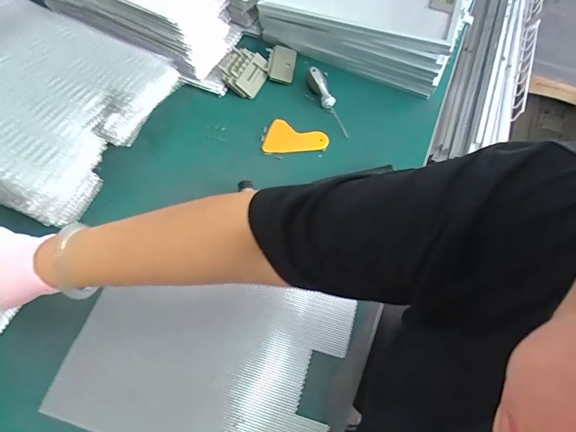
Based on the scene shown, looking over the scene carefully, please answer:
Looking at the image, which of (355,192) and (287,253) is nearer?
(355,192)

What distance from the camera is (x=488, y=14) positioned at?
1.04 m

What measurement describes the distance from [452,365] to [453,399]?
0.067 feet

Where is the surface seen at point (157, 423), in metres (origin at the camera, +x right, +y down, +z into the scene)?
(-0.168, 0.266, 0.499)

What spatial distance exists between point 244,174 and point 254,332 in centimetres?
23.7

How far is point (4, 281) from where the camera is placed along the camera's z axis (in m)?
0.37

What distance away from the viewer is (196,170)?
61.3cm

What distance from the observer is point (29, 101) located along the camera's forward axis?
0.47 meters

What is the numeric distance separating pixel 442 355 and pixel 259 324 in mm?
324

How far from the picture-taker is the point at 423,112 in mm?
736

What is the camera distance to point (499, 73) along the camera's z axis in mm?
941

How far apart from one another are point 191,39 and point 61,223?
41.0cm

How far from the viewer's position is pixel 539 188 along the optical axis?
0.22 m

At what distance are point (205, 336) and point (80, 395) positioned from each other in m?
0.16

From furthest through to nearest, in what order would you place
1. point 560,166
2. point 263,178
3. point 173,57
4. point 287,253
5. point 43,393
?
1. point 173,57
2. point 263,178
3. point 43,393
4. point 287,253
5. point 560,166

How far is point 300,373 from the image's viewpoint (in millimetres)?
479

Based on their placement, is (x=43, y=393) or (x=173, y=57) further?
(x=173, y=57)

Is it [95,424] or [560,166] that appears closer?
[560,166]

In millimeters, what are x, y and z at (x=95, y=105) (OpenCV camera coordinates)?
(-244, -140, 490)

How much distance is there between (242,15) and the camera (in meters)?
0.73

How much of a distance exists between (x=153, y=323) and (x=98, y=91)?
1.020ft

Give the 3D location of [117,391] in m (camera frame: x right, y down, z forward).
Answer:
(-0.216, 0.224, 0.493)

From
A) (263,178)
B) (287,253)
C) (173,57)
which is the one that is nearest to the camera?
(287,253)
